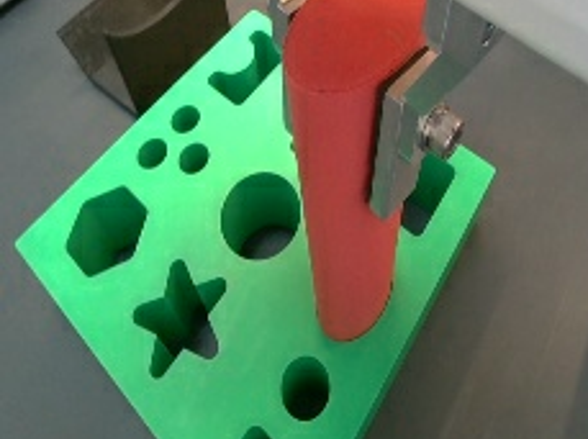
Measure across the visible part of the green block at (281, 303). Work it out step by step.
Physical size ≈ 23.0 cm
Edge pixels: (86, 175), (393, 376)
Size in the image = √((393 - 86)² + (376 - 175)²) = 367 px
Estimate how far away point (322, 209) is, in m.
0.148
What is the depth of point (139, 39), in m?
0.331
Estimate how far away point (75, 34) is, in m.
0.378
